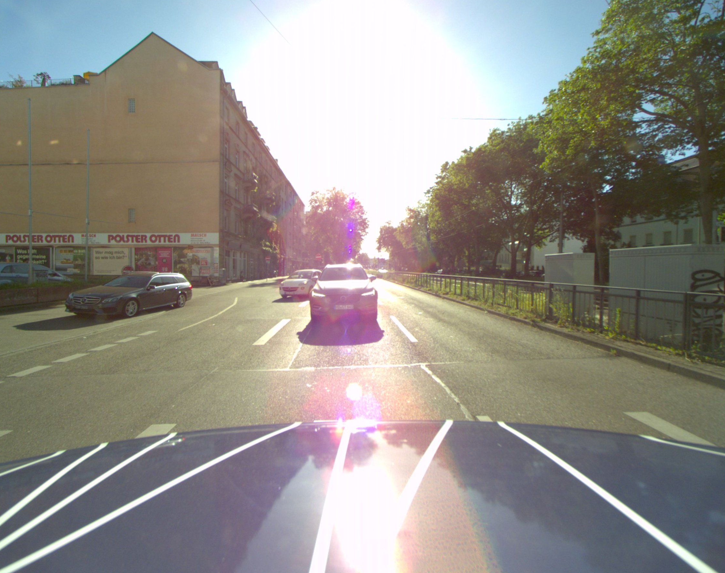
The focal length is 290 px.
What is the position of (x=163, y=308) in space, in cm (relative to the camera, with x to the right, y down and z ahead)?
(-800, 85, 1150)

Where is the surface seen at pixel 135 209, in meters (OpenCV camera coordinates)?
(-20.85, -7.07, 25.70)

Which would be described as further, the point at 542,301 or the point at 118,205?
the point at 118,205

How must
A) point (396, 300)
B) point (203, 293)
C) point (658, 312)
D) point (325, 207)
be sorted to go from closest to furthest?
point (658, 312) → point (396, 300) → point (203, 293) → point (325, 207)

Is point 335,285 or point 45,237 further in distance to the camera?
point 45,237

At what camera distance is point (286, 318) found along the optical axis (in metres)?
9.82

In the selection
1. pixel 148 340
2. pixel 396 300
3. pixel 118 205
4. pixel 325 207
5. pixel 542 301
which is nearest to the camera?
pixel 148 340

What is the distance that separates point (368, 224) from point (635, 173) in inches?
1822

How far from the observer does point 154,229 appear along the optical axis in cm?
2578

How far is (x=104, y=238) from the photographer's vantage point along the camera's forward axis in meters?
26.1

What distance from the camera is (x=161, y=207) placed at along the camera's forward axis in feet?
84.0

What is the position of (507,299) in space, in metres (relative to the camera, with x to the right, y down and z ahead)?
(5.39, 0.47, 11.26)

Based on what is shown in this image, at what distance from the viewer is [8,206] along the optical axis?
1040 inches

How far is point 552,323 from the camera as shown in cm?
726

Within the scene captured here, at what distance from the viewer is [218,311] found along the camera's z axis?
11.9 m

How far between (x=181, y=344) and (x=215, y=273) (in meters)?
21.2

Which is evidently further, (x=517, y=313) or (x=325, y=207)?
(x=325, y=207)

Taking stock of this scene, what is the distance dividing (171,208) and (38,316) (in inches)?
749

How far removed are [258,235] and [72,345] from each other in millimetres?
31162

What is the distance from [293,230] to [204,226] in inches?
1324

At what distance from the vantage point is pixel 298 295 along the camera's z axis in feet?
48.4

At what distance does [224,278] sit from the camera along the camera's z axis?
25649 millimetres

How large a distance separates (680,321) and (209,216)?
2864 centimetres
